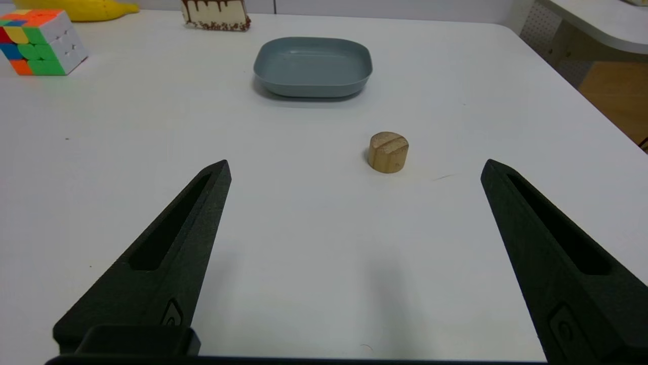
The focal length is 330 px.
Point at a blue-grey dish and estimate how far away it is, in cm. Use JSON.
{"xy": [307, 66], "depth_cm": 41.5}
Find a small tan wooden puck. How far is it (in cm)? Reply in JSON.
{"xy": [388, 145], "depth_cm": 26.9}
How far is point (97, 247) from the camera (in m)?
0.22
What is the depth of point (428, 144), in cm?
30.7
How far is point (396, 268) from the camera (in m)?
0.21
